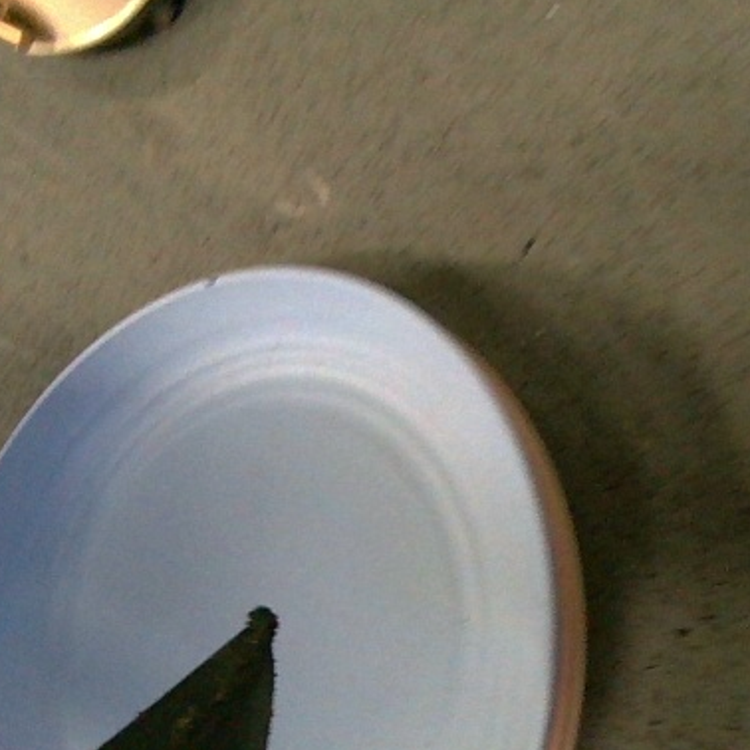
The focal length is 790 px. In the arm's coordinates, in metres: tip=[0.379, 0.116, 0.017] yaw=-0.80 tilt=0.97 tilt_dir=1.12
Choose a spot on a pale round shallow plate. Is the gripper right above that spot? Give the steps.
Pale round shallow plate: at (278, 439)
Where the gripper would land: (708, 707)
Gap right in the image ≈ -0.125 m
Gap up in the image ≈ 0.084 m
Image right, in the arm's axes = (cos(yaw), sin(yaw)) = (cos(-0.80), sin(-0.80)) = (0.697, -0.717)
Image up, in the arm's axes = (-sin(yaw), cos(yaw)) = (0.717, 0.697)
Move = gap right × image right + gap up × image up = -0.125 × (0.697, -0.717) + 0.084 × (0.717, 0.697) = (-0.027, 0.148) m
New position = tip + move = (0.379, 0.116) + (-0.027, 0.148) = (0.352, 0.264) m
Length of the move = √((-0.027)² + 0.148²) = 0.150 m
Lined up (within 0.02 m)? 0.150 ≥ 0.02, so no
